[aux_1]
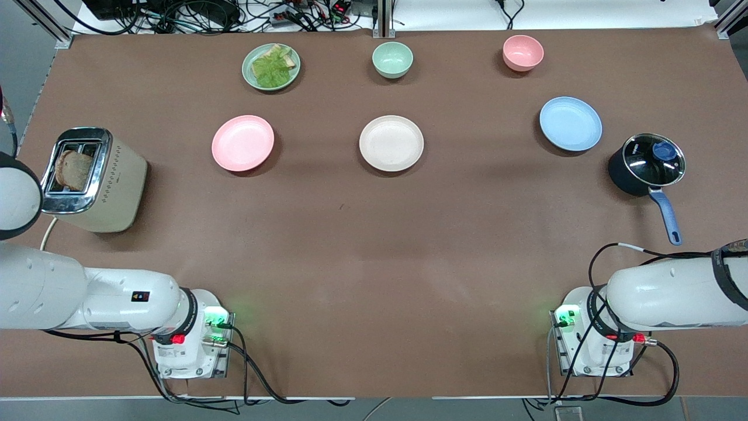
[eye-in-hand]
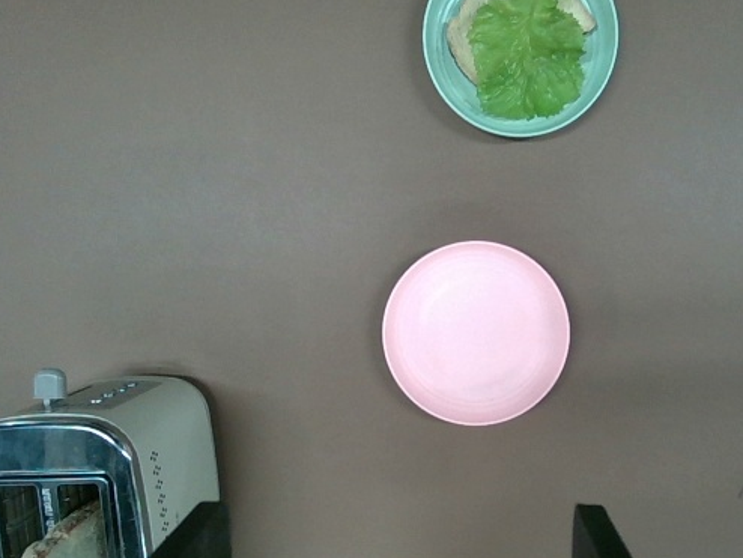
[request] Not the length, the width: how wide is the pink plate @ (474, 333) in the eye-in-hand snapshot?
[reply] 20 centimeters
